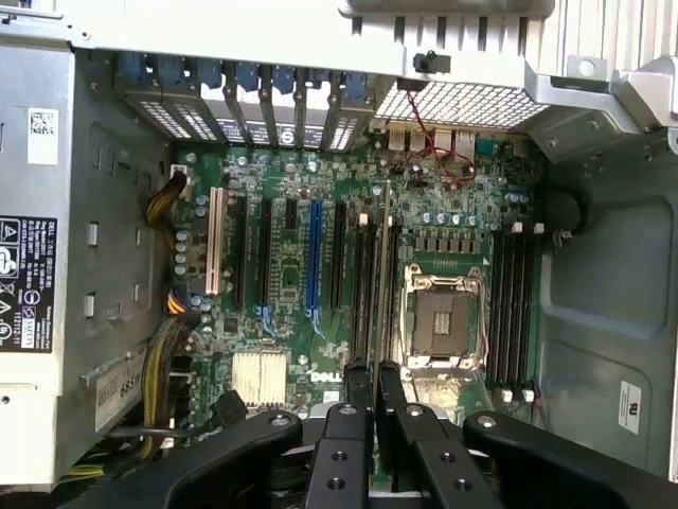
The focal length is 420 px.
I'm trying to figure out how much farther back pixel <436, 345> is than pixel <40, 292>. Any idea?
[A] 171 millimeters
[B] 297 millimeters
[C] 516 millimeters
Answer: [A]
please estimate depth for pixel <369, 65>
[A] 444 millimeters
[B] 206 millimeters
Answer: [B]
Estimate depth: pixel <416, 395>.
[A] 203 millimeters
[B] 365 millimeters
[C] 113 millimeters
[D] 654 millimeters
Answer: [B]
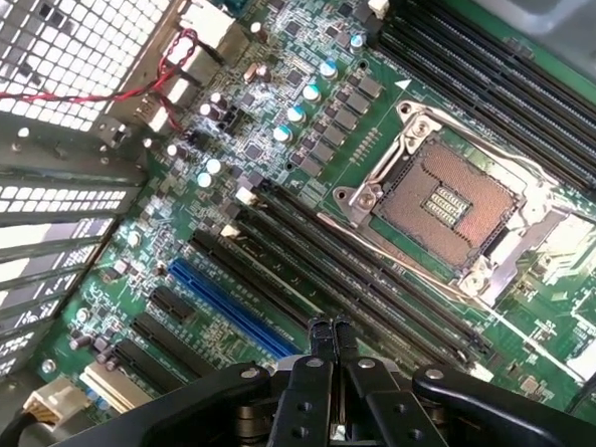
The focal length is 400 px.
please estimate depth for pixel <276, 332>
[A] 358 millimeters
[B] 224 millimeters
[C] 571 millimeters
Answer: [B]
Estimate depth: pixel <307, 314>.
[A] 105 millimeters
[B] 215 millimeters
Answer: [B]
